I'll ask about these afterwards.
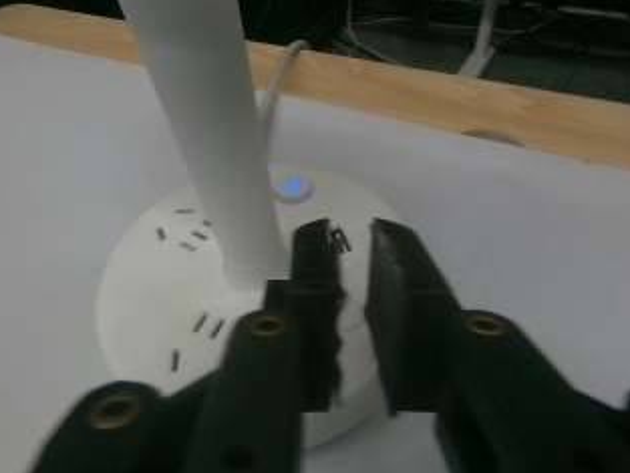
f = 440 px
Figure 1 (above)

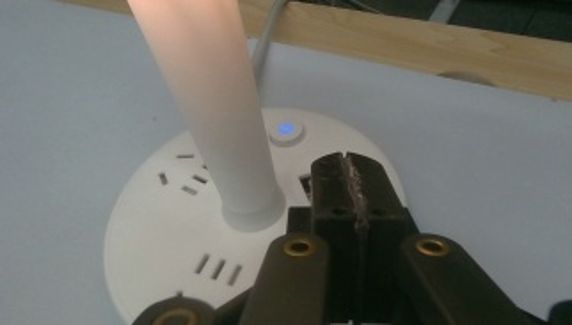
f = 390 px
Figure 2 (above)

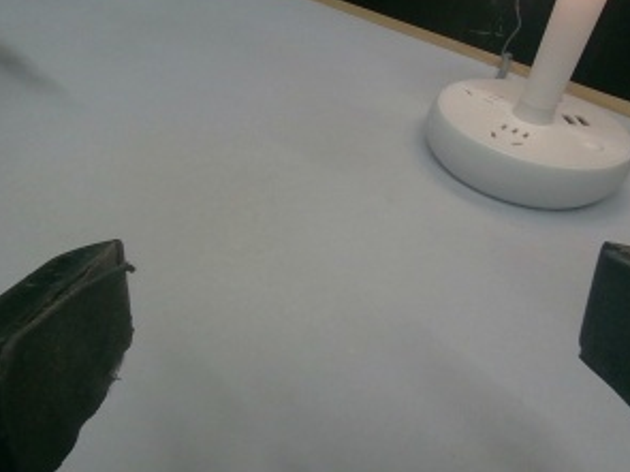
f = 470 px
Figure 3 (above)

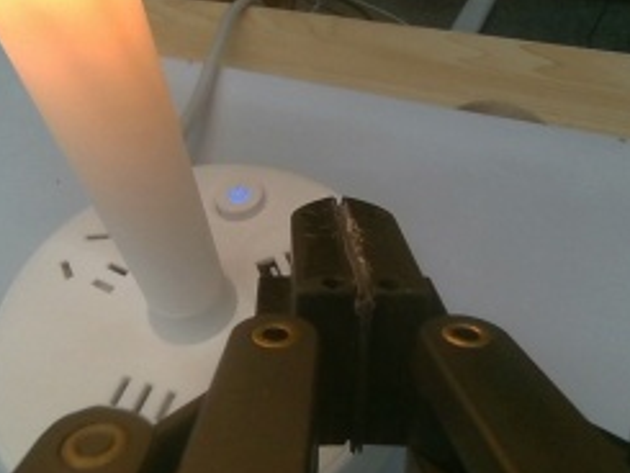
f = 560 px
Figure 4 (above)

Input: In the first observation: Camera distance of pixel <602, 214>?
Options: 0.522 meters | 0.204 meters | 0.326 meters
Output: 0.204 meters
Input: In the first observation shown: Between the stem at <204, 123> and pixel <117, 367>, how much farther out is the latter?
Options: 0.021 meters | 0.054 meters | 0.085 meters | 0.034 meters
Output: 0.034 meters
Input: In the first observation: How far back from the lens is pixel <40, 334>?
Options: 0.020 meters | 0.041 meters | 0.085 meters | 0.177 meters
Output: 0.177 meters
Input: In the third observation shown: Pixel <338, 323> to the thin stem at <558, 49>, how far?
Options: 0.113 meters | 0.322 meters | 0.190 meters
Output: 0.190 meters
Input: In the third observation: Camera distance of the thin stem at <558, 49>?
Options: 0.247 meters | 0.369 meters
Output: 0.247 meters
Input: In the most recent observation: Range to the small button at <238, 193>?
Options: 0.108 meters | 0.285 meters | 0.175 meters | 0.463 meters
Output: 0.175 meters
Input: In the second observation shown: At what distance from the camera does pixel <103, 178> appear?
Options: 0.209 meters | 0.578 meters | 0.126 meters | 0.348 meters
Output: 0.209 meters
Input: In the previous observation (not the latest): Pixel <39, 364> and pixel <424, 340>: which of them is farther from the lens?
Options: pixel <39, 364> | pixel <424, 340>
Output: pixel <424, 340>
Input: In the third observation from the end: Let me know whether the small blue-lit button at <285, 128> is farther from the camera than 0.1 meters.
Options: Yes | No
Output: Yes
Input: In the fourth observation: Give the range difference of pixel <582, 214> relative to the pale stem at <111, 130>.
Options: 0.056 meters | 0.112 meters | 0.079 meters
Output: 0.112 meters
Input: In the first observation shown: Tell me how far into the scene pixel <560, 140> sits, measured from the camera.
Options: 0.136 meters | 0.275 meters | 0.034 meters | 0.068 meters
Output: 0.275 meters
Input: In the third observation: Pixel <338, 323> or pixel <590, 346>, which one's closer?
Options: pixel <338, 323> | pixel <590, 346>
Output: pixel <590, 346>
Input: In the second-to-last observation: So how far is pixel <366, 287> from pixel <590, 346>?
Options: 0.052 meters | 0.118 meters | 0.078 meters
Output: 0.118 meters
